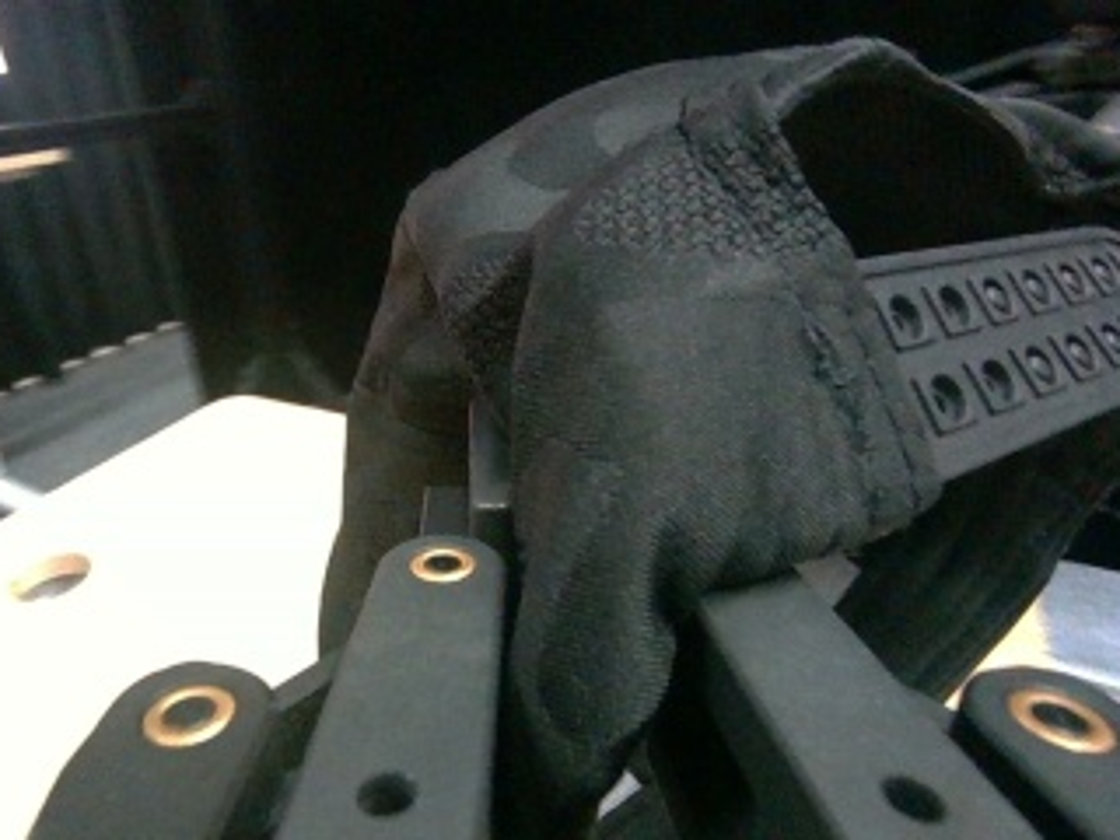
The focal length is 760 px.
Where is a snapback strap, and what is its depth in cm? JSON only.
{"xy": [1037, 344], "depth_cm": 9.2}
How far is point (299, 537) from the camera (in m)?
0.483
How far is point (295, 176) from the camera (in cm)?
147.6
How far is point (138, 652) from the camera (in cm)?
39.5
